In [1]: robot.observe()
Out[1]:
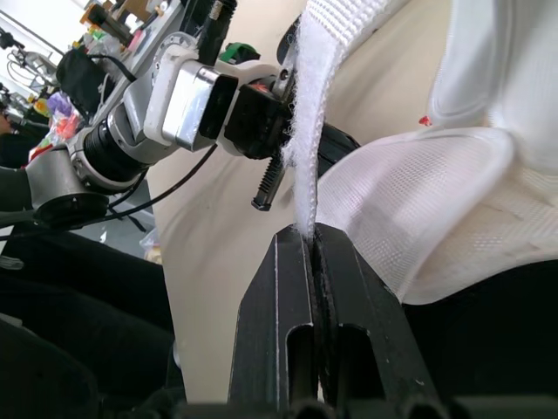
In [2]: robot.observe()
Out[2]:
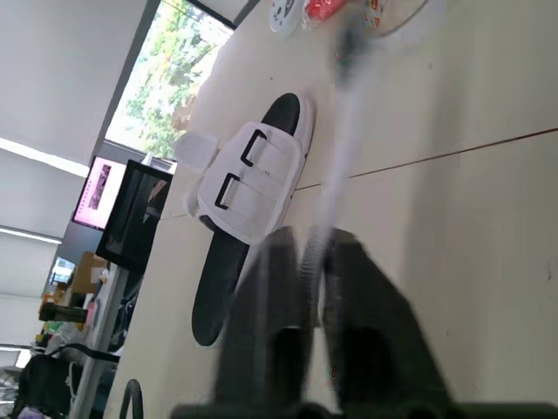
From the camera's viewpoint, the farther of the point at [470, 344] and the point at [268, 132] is the point at [268, 132].
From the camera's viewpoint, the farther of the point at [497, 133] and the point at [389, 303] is the point at [497, 133].
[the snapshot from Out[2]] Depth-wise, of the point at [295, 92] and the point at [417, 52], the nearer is the point at [417, 52].
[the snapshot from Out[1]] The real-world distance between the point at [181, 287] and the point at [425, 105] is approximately 25.1 cm.
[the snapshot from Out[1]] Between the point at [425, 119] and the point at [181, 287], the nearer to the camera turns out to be the point at [425, 119].
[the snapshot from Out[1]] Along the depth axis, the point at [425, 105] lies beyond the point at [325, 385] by 14.9 cm.
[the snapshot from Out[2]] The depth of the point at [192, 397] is 36.4 cm.
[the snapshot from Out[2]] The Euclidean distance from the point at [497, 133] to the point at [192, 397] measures 37.0 cm.
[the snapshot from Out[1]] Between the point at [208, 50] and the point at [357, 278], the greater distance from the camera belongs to the point at [208, 50].
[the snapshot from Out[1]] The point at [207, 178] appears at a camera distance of 37.5 cm.
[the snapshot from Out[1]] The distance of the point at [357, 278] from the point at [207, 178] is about 32.4 cm.
